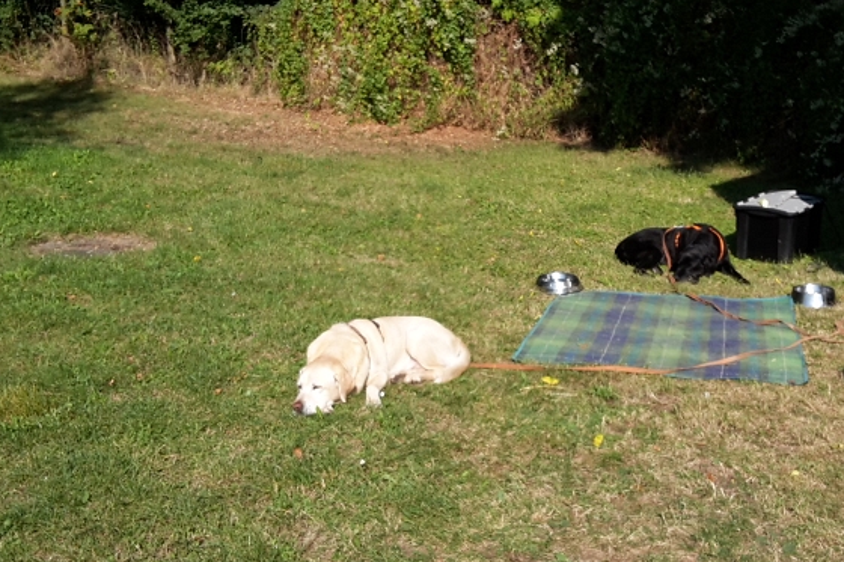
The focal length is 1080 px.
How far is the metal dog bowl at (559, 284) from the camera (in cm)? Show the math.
Opposite edges: (535, 283), (582, 283)
Actual size ≈ 31.0 cm
Size in the image = 582 - 535 = 47 px
Distance from the camera = focal length · actual size / size in the image = 1080 · 31.0 / 47 = 712.3 cm
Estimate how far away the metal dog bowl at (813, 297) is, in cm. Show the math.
Opposite edges: (790, 294), (836, 298)
Actual size ≈ 29.9 cm
Size in the image = √((836 - 790)² + (298 - 294)²) = 46 px
Distance from the camera = focal length · actual size / size in the image = 1080 · 29.9 / 46 = 702.0 cm
